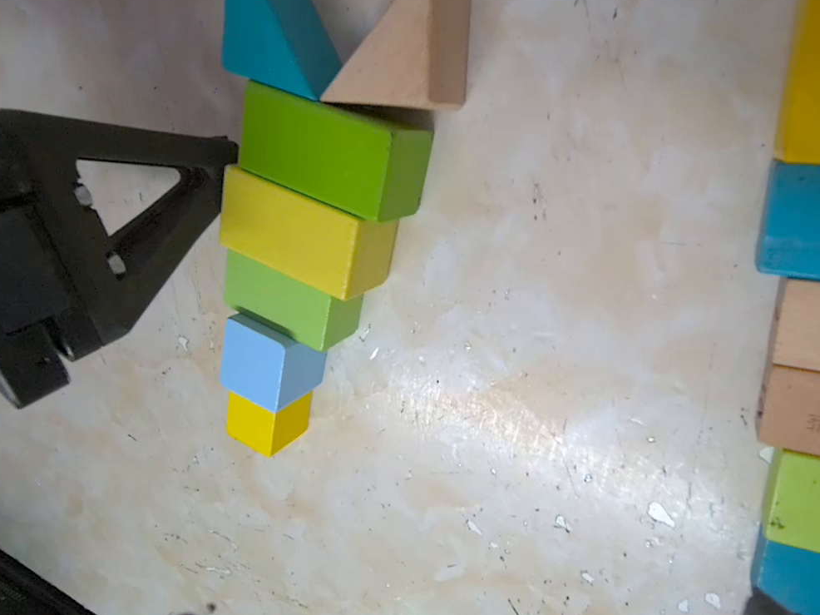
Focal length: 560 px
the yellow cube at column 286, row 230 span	6.5 cm
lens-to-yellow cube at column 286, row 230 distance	20.3 cm
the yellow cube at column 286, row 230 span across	2.8 cm
